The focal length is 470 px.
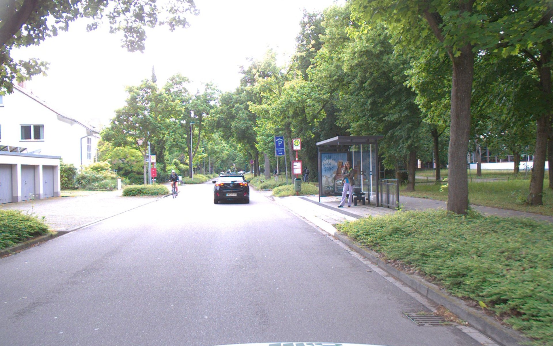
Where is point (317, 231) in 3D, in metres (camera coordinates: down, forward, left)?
(1.49, 11.86, -0.94)

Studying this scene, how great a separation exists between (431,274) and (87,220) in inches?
533

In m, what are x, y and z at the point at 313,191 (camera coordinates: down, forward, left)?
(1.18, 26.82, -1.87)

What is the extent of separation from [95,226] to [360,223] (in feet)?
27.6

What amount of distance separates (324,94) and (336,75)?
1260 mm

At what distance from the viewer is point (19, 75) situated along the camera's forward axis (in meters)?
12.8

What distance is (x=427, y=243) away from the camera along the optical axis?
6.79 metres

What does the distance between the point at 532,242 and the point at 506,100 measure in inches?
394

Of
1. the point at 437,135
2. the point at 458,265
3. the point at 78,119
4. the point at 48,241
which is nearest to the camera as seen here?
the point at 458,265

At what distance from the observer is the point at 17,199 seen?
2427 cm

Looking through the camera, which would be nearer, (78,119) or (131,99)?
(131,99)

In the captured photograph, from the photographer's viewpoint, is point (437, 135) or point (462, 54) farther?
point (437, 135)

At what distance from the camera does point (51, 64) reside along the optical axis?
13.6 metres

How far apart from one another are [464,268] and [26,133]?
42.6 meters

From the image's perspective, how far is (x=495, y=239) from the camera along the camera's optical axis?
242 inches

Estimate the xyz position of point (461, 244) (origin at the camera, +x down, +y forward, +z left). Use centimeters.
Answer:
(95, 627, -243)

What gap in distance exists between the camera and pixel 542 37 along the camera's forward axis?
6.76 m

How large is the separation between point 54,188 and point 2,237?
22.0m

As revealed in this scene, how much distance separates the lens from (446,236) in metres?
6.68

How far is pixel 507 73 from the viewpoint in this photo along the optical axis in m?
15.6

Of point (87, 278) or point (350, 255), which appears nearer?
point (87, 278)

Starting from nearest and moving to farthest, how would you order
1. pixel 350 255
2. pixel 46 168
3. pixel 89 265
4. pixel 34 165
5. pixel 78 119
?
pixel 89 265, pixel 350 255, pixel 34 165, pixel 46 168, pixel 78 119

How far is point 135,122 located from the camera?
31.8m
